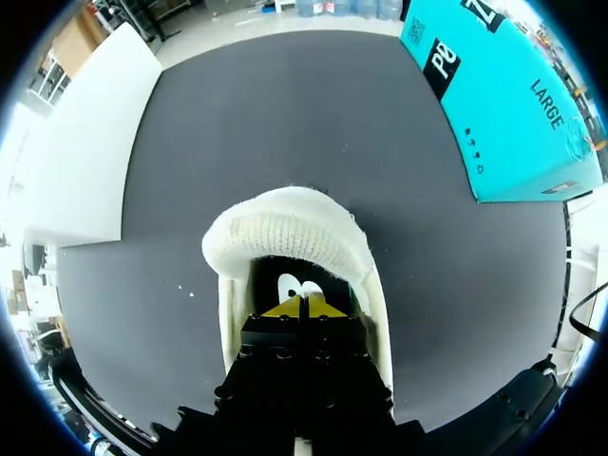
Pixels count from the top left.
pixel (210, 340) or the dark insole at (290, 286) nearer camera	The dark insole at (290, 286).
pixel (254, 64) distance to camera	19 cm.
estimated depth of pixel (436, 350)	14 cm.
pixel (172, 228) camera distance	17 cm.
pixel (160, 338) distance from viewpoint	15 cm.
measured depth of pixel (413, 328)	14 cm.
